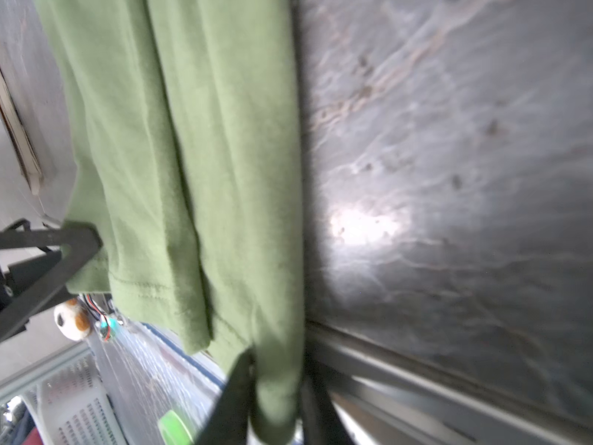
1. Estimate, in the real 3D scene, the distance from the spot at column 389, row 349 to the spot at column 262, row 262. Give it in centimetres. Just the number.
4.4
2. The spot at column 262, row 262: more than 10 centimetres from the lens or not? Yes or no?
No.
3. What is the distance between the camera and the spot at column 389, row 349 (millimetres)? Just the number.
75
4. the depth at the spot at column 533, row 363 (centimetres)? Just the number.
5.6
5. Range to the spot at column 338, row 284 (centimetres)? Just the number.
7.9
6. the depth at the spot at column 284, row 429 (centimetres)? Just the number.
7.9
